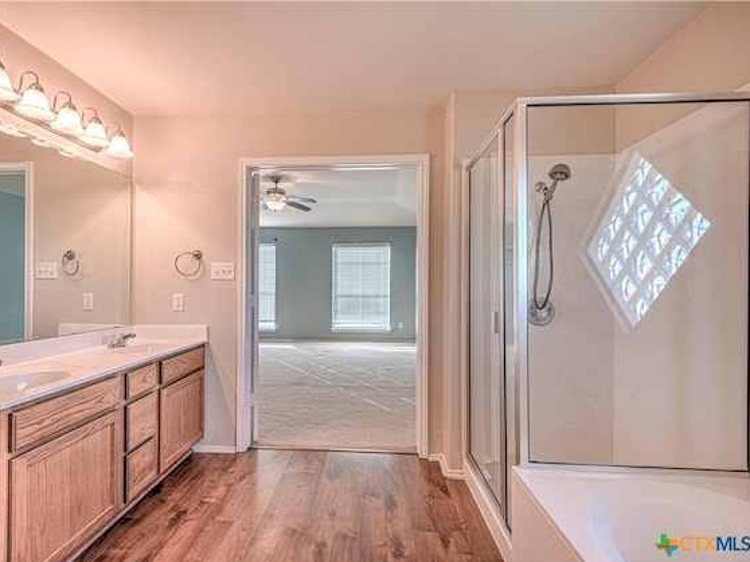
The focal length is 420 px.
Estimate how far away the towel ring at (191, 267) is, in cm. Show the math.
Endpoints: (173, 263), (203, 263)
True size ≈ 21.7 cm
Size in the image = 203 − 173 = 30 px
Depth = focal length × true size / size in the image = 420 × 21.7 / 30 = 303.8 cm
